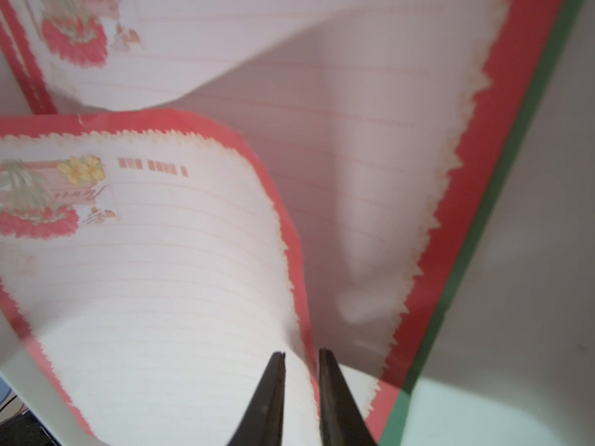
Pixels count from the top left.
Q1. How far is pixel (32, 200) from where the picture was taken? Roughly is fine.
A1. ~4 inches

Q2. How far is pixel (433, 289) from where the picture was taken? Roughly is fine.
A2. ~3 inches

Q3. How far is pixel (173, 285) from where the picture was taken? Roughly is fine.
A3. ~4 inches

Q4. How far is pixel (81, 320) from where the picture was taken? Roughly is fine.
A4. ~5 inches

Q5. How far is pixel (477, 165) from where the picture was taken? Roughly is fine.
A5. ~2 inches

